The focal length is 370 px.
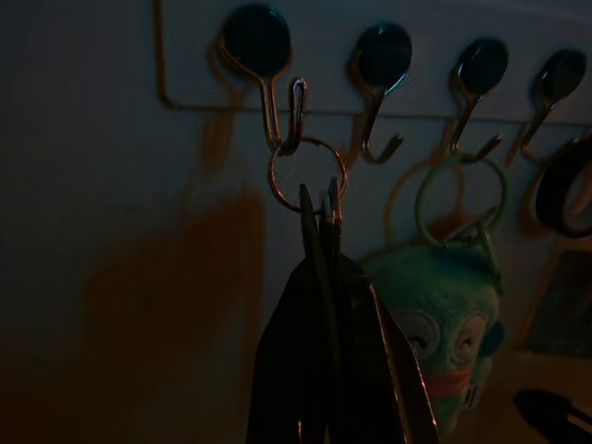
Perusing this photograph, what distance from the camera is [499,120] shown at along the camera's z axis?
0.532ft

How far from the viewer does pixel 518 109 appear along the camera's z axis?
163 mm

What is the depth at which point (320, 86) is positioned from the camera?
0.393ft

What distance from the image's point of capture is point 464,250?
0.541 ft

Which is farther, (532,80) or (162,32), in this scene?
(532,80)

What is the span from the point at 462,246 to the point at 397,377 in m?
0.120

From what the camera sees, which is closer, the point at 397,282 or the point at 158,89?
the point at 158,89

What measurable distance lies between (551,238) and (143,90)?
0.783ft

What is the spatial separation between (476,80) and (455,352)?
10.7 centimetres

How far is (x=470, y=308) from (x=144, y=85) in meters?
0.138

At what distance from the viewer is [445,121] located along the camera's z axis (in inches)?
5.90

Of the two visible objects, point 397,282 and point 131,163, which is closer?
point 131,163

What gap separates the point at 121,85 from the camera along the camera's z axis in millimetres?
101

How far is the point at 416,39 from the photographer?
126mm

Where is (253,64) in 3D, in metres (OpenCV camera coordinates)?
(-0.012, -0.046, 0.107)

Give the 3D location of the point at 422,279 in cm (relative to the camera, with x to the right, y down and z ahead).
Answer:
(4.9, 2.2, 14.5)

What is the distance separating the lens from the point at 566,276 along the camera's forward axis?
0.241 meters

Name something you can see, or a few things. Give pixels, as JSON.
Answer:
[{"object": "keys", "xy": [319, 208]}]
